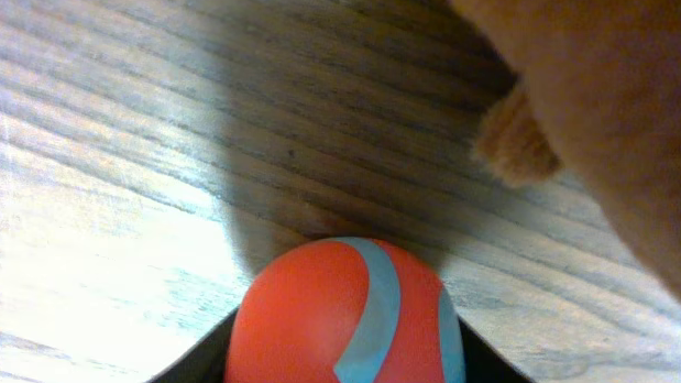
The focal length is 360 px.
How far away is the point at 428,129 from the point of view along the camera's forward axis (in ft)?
0.279

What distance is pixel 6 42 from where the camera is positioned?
0.078 metres

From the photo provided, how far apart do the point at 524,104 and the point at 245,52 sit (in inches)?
2.25

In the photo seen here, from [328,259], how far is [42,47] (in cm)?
7.9

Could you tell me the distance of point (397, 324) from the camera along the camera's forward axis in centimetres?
6.3

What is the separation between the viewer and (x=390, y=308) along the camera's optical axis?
0.210ft

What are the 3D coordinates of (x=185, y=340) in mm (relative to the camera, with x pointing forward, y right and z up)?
(117, -51, -49)

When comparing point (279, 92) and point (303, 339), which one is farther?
point (279, 92)

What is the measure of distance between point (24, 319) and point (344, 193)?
0.372ft

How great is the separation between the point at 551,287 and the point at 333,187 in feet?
0.235

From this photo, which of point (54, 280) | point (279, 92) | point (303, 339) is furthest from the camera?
point (54, 280)

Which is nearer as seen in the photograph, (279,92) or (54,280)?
(279,92)

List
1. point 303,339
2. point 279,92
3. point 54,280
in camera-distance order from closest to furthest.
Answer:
point 303,339
point 279,92
point 54,280

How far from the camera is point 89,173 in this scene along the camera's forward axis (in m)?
0.091

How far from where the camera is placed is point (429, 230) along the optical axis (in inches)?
3.82

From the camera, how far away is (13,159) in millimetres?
90

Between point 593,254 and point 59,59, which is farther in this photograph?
point 593,254

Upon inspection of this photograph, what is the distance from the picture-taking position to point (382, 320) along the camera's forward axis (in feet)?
0.206

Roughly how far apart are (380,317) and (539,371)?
0.301 feet

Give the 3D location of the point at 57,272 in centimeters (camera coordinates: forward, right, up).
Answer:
(10.5, -8.5, -2.4)

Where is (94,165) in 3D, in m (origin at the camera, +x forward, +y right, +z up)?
(0.090, -0.063, 0.007)

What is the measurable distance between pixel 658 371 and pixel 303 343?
13.1 cm

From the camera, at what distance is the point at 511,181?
0.073 m
